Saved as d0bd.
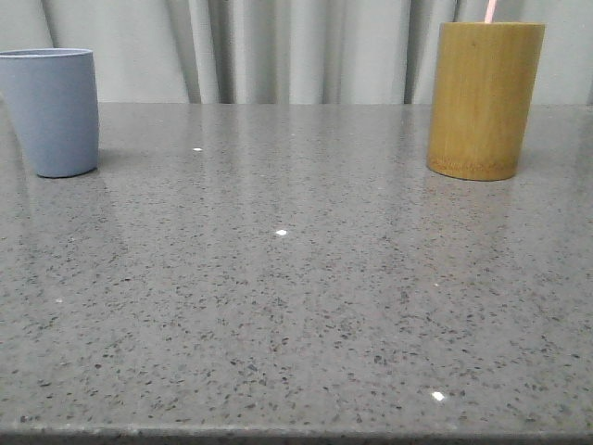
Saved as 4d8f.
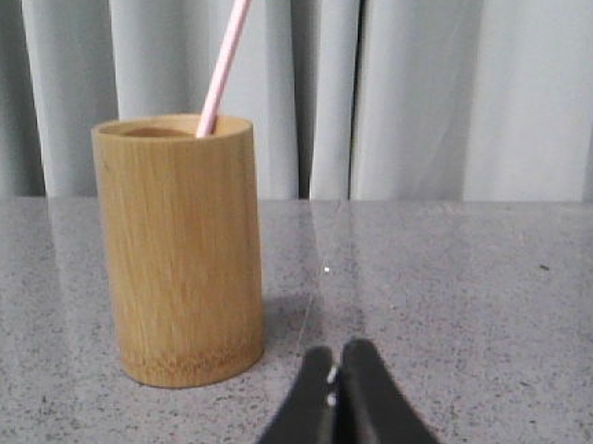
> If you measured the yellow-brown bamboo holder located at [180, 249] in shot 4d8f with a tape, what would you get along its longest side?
15.0 cm
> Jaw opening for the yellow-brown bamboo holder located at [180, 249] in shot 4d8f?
7.6 cm
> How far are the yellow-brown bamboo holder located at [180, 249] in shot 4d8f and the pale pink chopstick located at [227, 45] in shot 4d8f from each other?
12.9 cm
